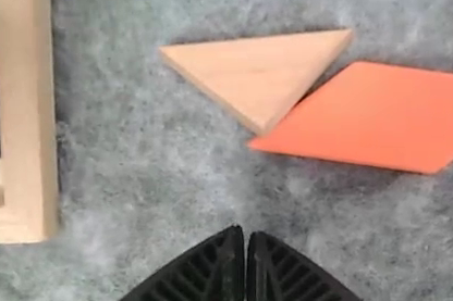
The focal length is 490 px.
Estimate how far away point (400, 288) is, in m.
0.138
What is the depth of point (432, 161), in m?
0.127
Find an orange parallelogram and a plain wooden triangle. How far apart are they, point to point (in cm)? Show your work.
Orange parallelogram: at (396, 115), depth ≈ 12.5 cm
Plain wooden triangle: at (255, 73), depth ≈ 12.0 cm
Offset across the image ≈ 3.7 cm
Depth offset = 12.5 - 12.0 = 0.5 cm
Distance = √(offset across the image² + depth offset²) = √(3.7² + 0.5²) = 3.7 cm
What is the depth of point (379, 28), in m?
0.128
